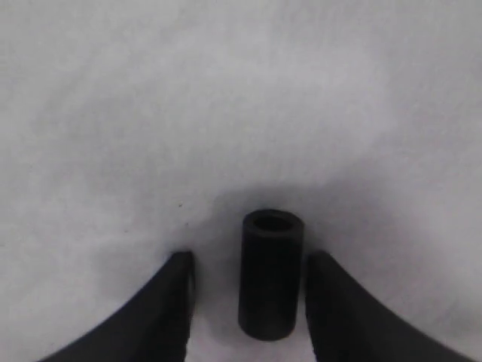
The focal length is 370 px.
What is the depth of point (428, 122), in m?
0.115
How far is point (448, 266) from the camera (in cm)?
13.4
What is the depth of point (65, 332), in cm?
13.3
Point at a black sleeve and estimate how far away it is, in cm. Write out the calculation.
Pixel: (270, 280)
Edge pixels: (267, 341), (274, 210)
Span in the image = sqrt((274 - 267)**2 + (341 - 210)**2) = 131 px
True span ~ 3.9 cm
Distance from the camera = focal length * true span / span in the image = 370 * 3.9 / 131 = 11.0 cm
